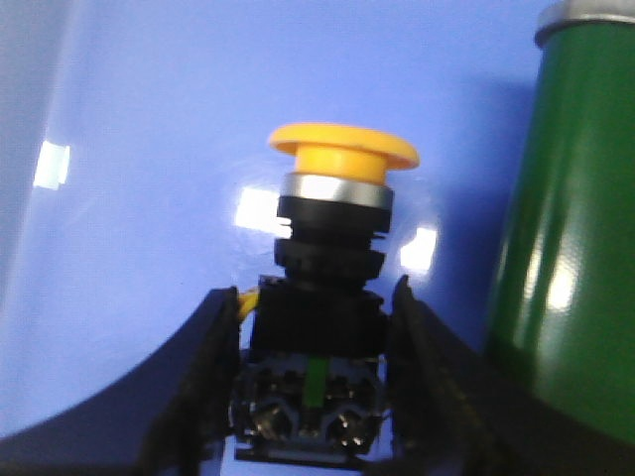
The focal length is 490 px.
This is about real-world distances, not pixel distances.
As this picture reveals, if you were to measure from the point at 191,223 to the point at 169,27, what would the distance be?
0.078m

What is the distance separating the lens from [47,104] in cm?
19.2

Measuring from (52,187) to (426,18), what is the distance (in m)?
0.158

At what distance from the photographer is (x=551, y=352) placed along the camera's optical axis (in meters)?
0.108

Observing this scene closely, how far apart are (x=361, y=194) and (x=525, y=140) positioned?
0.043 metres

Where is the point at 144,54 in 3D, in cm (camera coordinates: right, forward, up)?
(-6.9, 19.4, 6.4)

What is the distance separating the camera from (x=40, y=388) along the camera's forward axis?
0.187m

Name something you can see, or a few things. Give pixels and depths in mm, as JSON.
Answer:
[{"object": "green cylinder", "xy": [566, 249], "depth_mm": 109}, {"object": "button", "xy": [342, 146], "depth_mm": 119}]

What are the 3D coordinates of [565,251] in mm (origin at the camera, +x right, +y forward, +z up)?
(55, 109, -8)

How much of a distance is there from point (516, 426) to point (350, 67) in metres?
0.145

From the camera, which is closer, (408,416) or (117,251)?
(408,416)

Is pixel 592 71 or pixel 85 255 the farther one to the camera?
pixel 85 255

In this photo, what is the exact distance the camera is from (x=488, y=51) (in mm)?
179

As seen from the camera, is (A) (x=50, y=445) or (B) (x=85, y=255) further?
(B) (x=85, y=255)

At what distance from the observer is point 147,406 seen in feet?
0.227

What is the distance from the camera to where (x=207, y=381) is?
8.7cm

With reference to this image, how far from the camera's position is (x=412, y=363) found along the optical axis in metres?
0.099

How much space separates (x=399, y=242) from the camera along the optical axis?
17.9 centimetres
